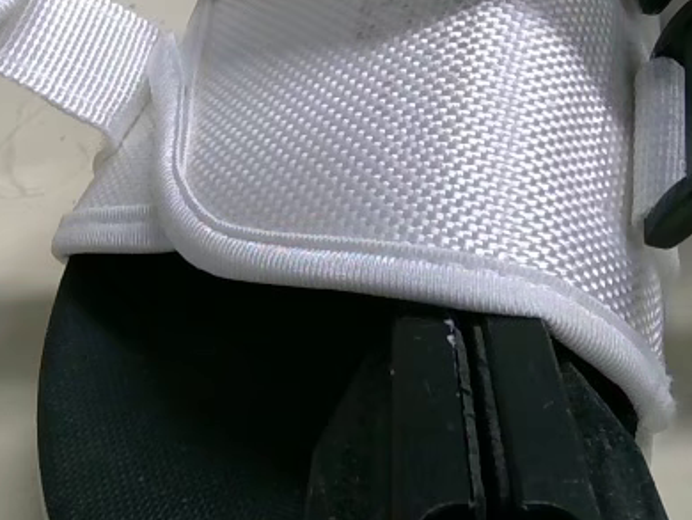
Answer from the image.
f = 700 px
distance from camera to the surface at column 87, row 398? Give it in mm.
Somewhere near 112mm.
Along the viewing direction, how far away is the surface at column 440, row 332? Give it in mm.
Roughly 72mm.
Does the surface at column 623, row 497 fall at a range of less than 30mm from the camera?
No.
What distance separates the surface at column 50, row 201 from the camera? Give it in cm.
About 16.1cm.
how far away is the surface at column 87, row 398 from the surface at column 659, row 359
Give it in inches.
The distance is about 3.4in.
